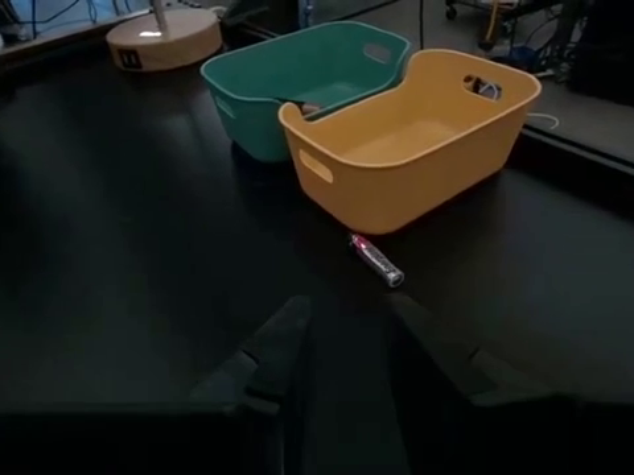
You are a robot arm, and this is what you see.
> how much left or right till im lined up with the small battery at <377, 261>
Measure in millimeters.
Measured left/right from the fingertips, the small battery at <377, 261> sits 33 millimeters to the right.
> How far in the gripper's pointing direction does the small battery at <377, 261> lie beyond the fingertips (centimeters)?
Moving straight along its axis, the tool tip reaches the level of the small battery at <377, 261> after 12.5 centimeters.
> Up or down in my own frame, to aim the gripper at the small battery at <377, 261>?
For pointing at the small battery at <377, 261>, the required vertical shift in the end effector's frame is down.
